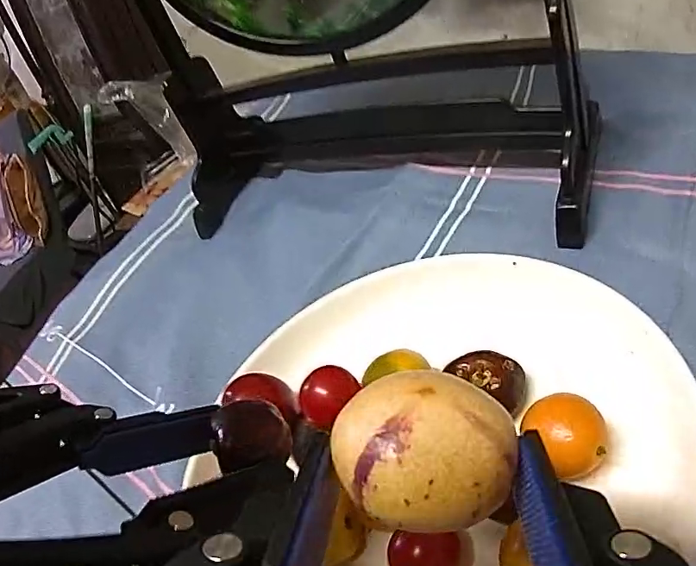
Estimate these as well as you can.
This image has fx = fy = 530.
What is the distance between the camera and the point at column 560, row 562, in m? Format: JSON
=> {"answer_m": 0.068}
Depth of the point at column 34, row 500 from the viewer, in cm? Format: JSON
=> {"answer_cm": 34.2}
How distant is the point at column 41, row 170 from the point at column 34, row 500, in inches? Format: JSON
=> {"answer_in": 68.1}
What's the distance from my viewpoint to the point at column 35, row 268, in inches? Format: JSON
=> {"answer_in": 68.9}
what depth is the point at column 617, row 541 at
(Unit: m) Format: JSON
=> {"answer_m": 0.067}
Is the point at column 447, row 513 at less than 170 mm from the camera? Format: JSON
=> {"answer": true}
